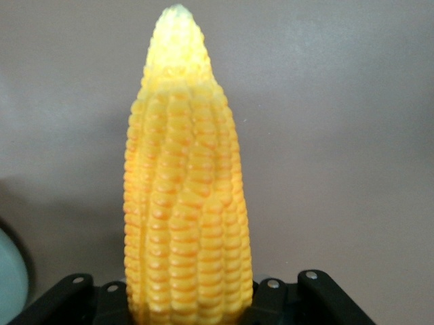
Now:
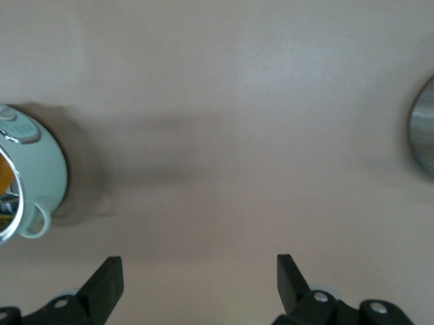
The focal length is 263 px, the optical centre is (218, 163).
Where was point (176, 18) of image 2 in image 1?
[117, 32]
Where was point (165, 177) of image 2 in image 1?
hidden
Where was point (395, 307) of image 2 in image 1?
on the gripper
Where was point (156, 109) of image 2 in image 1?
[120, 165]
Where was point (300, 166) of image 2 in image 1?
[340, 208]
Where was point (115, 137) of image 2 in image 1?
[76, 210]
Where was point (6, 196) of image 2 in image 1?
out of view
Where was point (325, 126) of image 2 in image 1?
[371, 146]
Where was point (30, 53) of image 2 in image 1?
out of view
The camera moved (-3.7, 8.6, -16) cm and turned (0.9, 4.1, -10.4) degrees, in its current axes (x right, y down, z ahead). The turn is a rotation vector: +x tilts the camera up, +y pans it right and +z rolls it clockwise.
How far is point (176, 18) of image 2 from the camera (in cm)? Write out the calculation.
Match in image 1: (117, 32)
Lens distortion: small
Corrected for the turn = (117, 32) rotated by (-0.9, -4.1, 10.4) degrees = (122, 16)
Shift in x = 122 - 176 = -54 px
Pixels from centre = 122 - 218 = -96 px
Depth = (focal length * move right - pixels from centre * move ahead) / shift = (263 * (-3.7) - (-96) * (-16)) / (-54) = (-973.1 - 1536) / (-54) = -2509.1 / (-54) = 46.5 cm
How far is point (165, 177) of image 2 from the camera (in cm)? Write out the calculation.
Match in image 1: hidden, so can't triangulate
Depth: about 54.0 cm
